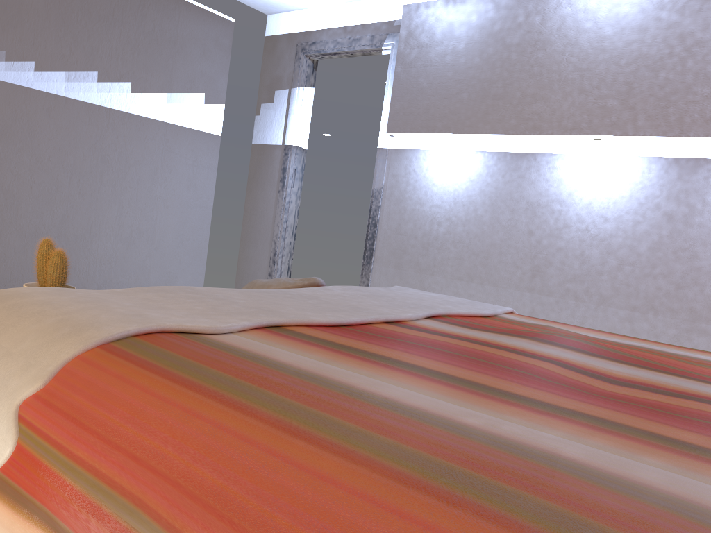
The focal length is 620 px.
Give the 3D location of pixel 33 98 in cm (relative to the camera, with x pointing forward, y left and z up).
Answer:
(378, 197, 103)

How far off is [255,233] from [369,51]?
1.72m

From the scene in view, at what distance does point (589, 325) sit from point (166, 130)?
3198 millimetres

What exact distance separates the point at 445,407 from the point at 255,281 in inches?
57.3

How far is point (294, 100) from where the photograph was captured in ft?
16.0

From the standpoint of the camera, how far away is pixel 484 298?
3833mm

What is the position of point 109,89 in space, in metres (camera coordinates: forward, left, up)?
(4.15, 1.66, 1.19)

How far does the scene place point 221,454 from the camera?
744mm

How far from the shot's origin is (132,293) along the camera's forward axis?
1.49 m

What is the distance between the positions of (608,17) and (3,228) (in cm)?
366

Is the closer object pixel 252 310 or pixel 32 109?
pixel 252 310

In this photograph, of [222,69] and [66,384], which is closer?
[66,384]

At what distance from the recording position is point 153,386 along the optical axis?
0.89 meters

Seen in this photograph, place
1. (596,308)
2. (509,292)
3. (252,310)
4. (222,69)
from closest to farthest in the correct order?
(252,310) < (596,308) < (509,292) < (222,69)

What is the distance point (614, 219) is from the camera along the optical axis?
337cm

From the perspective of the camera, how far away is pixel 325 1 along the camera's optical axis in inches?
182

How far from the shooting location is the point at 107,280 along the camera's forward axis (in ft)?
14.2

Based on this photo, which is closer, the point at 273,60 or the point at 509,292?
the point at 509,292

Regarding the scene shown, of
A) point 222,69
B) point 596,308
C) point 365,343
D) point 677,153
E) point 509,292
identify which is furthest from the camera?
point 222,69

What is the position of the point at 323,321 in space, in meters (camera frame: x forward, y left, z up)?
(1.43, 0.08, -0.13)

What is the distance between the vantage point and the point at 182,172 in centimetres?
469

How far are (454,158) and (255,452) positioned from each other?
3.48 metres

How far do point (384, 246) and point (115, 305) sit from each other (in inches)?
123
